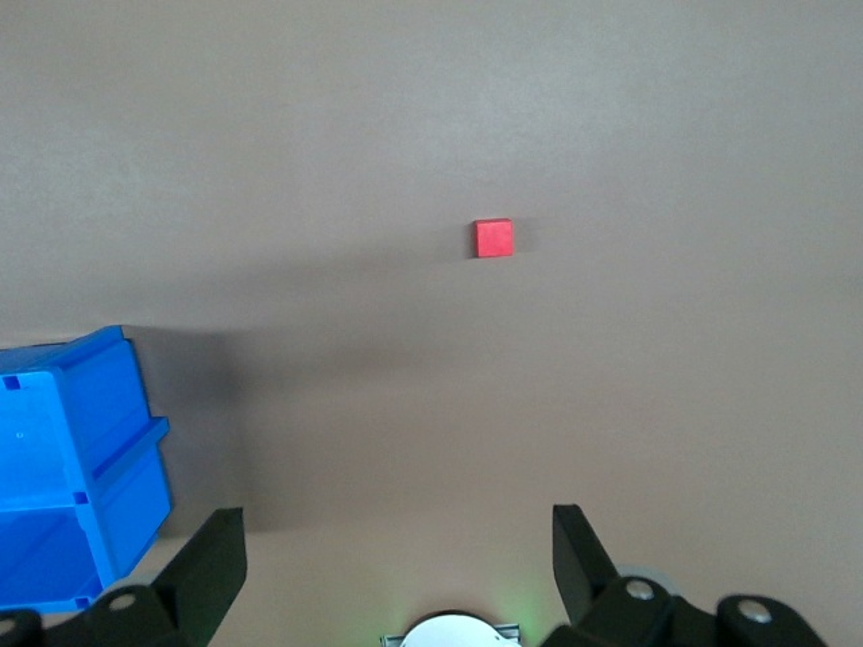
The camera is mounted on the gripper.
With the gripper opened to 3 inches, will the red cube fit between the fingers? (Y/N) Y.
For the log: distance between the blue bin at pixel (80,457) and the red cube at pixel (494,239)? That's roughly 17.0 inches.
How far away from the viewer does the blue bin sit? I'd estimate 18.1 inches.
